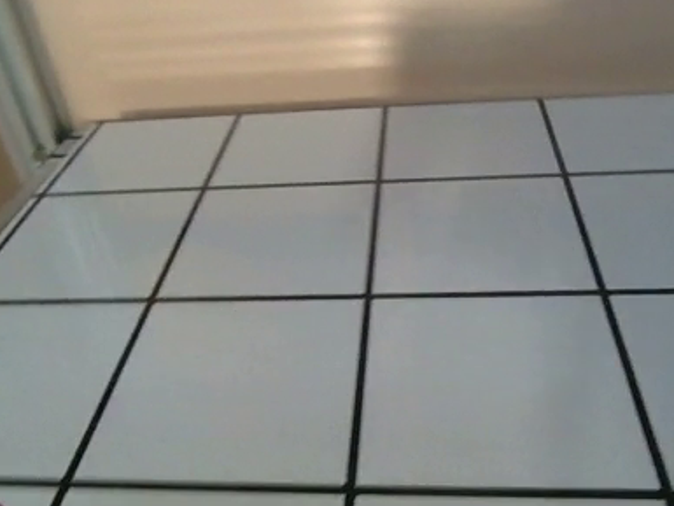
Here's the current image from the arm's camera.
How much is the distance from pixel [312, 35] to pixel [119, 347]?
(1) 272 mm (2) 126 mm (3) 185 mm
1
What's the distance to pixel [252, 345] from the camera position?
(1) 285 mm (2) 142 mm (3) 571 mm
1
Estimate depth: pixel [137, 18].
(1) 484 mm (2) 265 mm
1
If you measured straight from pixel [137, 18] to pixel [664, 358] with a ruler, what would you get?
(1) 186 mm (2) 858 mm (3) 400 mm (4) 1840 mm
3
